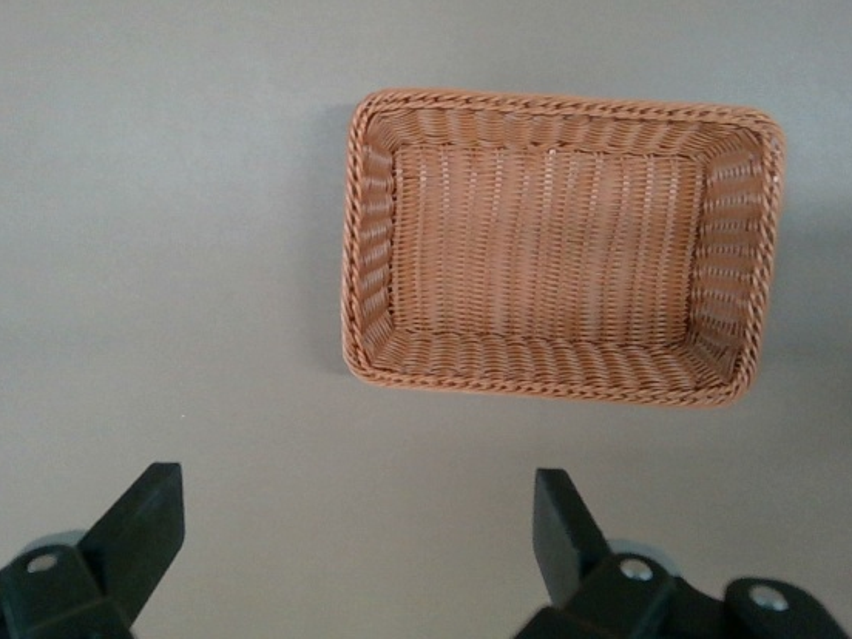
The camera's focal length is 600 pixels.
How far is the brown basket at pixel column 551, row 246 from the end effector fingertips?
Options: 22.2 centimetres | 42.0 centimetres
Answer: 42.0 centimetres
